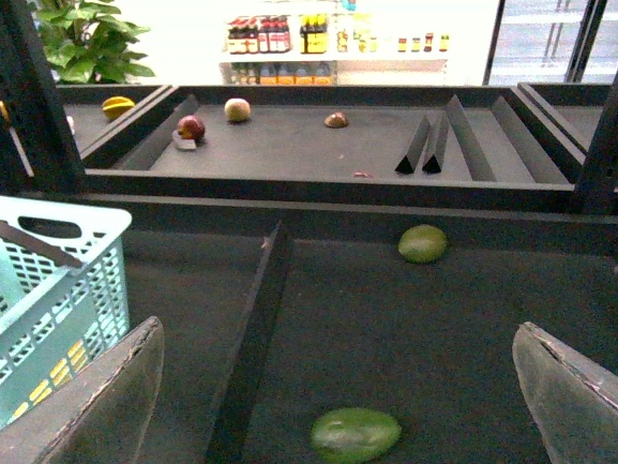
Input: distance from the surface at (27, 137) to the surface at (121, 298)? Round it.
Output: 0.49 m
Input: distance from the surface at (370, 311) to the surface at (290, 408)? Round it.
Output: 0.22 m
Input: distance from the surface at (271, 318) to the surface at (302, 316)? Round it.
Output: 0.05 m
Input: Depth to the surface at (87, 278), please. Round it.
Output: 0.49 m
